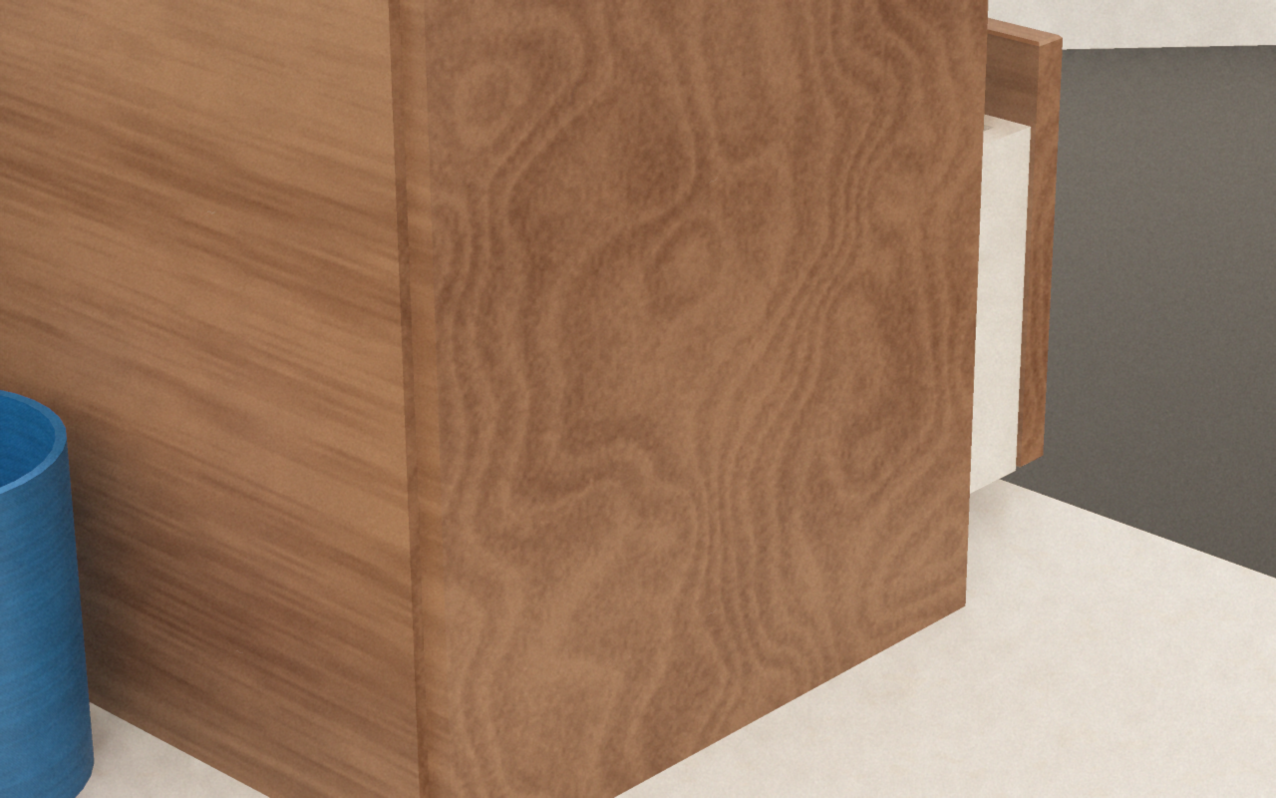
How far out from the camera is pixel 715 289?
0.860m

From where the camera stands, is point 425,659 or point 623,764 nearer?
point 425,659

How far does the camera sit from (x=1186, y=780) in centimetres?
89.4

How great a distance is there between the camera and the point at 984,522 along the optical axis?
3.434 ft

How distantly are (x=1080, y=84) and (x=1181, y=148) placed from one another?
0.281 meters

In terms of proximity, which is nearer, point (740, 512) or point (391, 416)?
point (391, 416)

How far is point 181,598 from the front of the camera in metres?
0.890

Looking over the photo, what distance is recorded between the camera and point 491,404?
807 millimetres

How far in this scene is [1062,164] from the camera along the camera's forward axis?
4035mm

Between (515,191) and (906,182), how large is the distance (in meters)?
0.159

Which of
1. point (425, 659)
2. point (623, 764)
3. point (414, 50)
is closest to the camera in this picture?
point (414, 50)

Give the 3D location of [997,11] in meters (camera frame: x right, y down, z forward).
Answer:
(0.498, -0.536, 4.450)

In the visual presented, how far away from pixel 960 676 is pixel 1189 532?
2.160 meters

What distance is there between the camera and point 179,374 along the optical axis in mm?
859

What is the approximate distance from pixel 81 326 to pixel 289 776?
0.447 feet

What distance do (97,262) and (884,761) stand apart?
25.9 centimetres

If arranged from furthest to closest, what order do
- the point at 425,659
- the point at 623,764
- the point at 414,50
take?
1. the point at 623,764
2. the point at 425,659
3. the point at 414,50

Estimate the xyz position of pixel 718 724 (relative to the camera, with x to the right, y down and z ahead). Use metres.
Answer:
(0.023, 0.093, 0.914)

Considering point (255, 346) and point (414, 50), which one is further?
point (255, 346)

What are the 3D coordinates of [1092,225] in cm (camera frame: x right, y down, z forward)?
(54.1, -20.6, 383.2)

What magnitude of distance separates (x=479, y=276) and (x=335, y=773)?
6.12 inches

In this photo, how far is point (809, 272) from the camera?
0.888m

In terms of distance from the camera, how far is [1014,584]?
100.6cm
